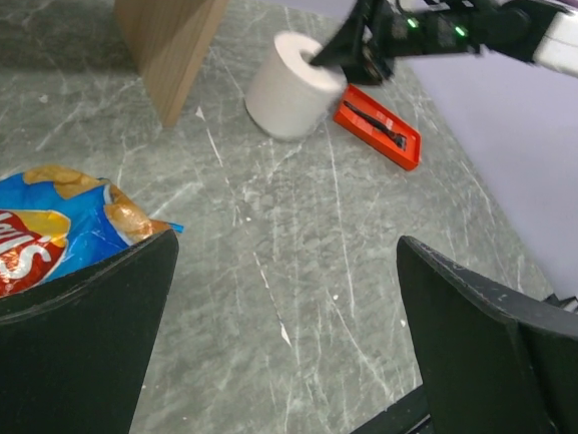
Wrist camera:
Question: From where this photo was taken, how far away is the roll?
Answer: approximately 20.4 in

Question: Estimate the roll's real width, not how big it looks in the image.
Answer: approximately 4.3 in

